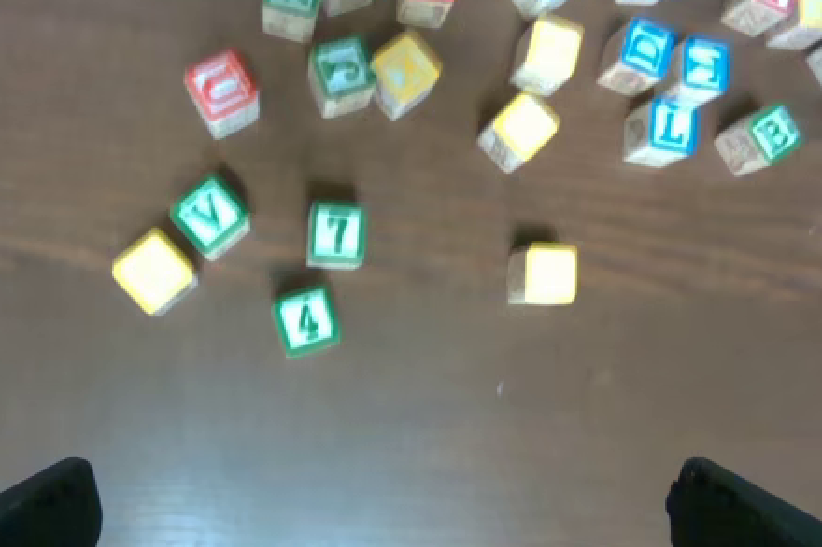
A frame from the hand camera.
### Which one, the yellow cube @ (154, 271) or the green-N wooden cube @ (335, 219), is not the rightmost of the two?
the yellow cube

### Turn this photo 90° to the right: does the green-N wooden cube @ (335, 219) end up above or below the yellow cube @ (154, 271)?
below

### If the green cube @ (212, 215) is the target, is a leftward correction in the camera view the wrong move?
no

